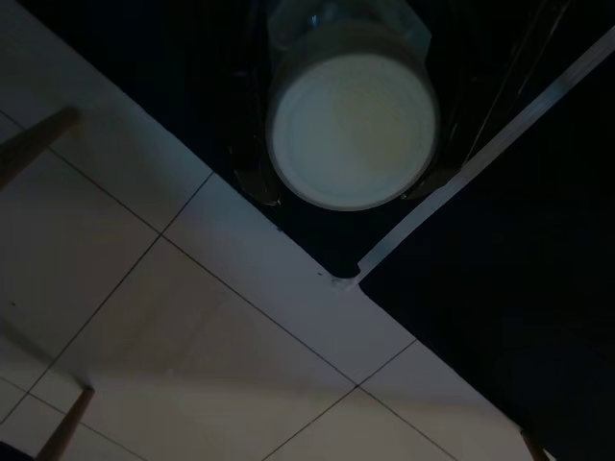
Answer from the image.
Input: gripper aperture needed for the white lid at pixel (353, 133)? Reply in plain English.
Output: The white lid at pixel (353, 133) is approximately 0.03 meters in width.
